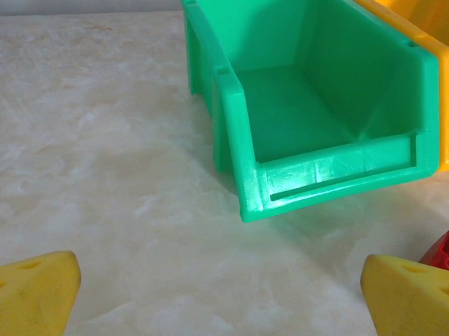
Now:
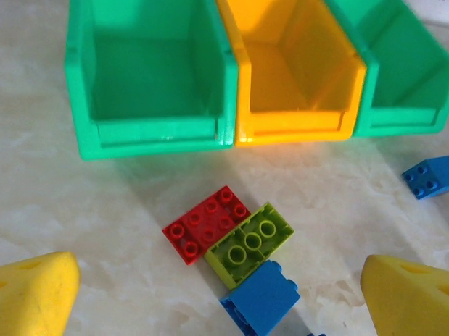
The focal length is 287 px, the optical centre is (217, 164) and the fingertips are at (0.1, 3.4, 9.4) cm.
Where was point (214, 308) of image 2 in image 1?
out of view
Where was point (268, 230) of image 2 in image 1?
out of view
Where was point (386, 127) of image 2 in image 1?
out of view
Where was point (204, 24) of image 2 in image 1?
[341, 29]
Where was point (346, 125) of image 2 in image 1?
out of view
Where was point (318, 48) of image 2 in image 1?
out of view
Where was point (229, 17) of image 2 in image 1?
[382, 10]
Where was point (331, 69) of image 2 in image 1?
out of view
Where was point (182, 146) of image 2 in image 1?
[371, 182]
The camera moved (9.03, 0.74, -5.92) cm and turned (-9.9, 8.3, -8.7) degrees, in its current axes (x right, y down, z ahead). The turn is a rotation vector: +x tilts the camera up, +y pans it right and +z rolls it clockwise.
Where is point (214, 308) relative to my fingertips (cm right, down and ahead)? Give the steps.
Match in image 1: out of view, so can't triangulate
Depth by eye ≈ 20.3 cm
Right of the camera = (x − centre x) × depth / focal length = (214 − 217) × 20.3 / 287 = -0.2 cm
Down from the camera = (y − centre y) × depth / focal length = (308 − 164) × 20.3 / 287 = 10.2 cm
From the fingertips = (right, down, depth) − fingertips = (-0.2, 10.2, 20.3) − (0.1, 3.4, 9.4) = (-0.3, 6.8, 10.9) cm
Between the fingers? no
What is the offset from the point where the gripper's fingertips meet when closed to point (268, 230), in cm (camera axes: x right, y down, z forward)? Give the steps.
Match in image 1: out of view, so can't triangulate
Depth by eye ≈ 22.1 cm
Right of the camera = (x − centre x) × depth / focal length = (268 − 217) × 22.1 / 287 = 3.9 cm
Down from the camera = (y − centre y) × depth / focal length = (230 − 164) × 22.1 / 287 = 5.1 cm
From the fingertips = (right, down, depth) − fingertips = (3.9, 5.1, 22.1) − (0.1, 3.4, 9.4) = (3.8, 1.7, 12.7) cm
Between the fingers? no
